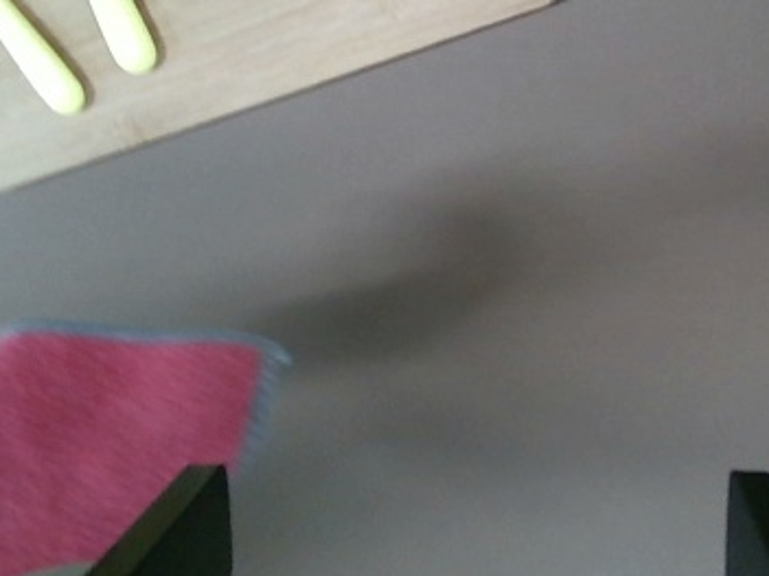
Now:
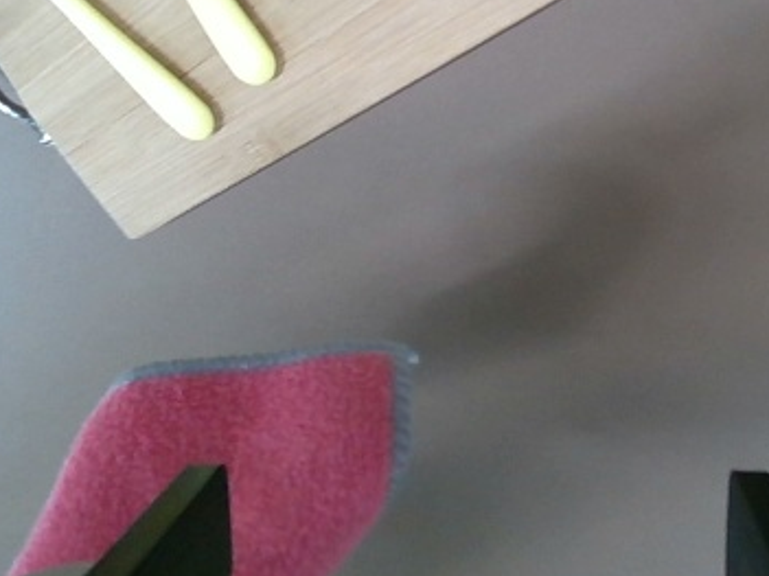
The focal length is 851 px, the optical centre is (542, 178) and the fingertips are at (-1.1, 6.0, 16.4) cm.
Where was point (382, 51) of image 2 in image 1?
[259, 64]
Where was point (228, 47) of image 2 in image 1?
[114, 34]
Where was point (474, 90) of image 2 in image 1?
[337, 114]
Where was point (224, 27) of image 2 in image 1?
[114, 15]
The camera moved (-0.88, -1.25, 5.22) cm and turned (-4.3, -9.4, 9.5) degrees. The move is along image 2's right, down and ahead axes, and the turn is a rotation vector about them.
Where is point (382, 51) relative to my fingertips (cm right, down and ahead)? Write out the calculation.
Same point in image 1: (259, 64)
Lens distortion: small, but the point shifts too little to triangulate reliably
Depth by eye ≈ 35.6 cm
Right of the camera = (x - centre x) * depth / focal length = (382 - 542) * 35.6 / 851 = -6.7 cm
Down from the camera = (y - centre y) * depth / focal length = (51 - 178) * 35.6 / 851 = -5.3 cm
From the fingertips = (right, down, depth) - fingertips = (-6.7, -5.3, 35.6) - (-1.1, 6.0, 16.4) = (-5.6, -11.3, 19.2) cm
Between the fingers? no
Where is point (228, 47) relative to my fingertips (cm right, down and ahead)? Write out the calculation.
Same point in image 1: (114, 34)
Lens distortion: small, but the point shifts too little to triangulate reliably
Depth by eye ≈ 36.4 cm
Right of the camera = (x - centre x) * depth / focal length = (228 - 542) * 36.4 / 851 = -13.4 cm
Down from the camera = (y - centre y) * depth / focal length = (47 - 178) * 36.4 / 851 = -5.6 cm
From the fingertips = (right, down, depth) - fingertips = (-13.4, -5.6, 36.4) - (-1.1, 6.0, 16.4) = (-12.3, -11.6, 20.0) cm
Between the fingers? no
